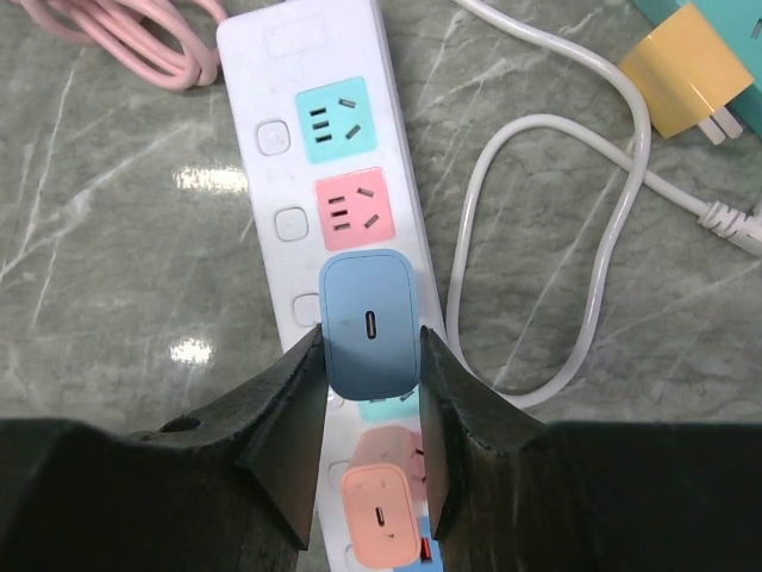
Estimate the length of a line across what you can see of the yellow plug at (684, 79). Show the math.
Physical size ≈ 5.7 cm
Edge pixels: (648, 34), (732, 138)
Size in pixels = √((732 − 648)² + (138 − 34)²) = 134 px
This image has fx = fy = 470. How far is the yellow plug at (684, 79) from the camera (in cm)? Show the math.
Distance = focal length × physical size / size in pixels = 470 × 5.7 / 134 = 20.0 cm
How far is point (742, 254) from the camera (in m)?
0.228
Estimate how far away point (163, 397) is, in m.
0.270
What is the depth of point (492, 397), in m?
0.093
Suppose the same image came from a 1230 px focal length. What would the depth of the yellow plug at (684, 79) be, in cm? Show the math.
Distance = focal length × physical size / size in pixels = 1230 × 5.7 / 134 = 52.3 cm
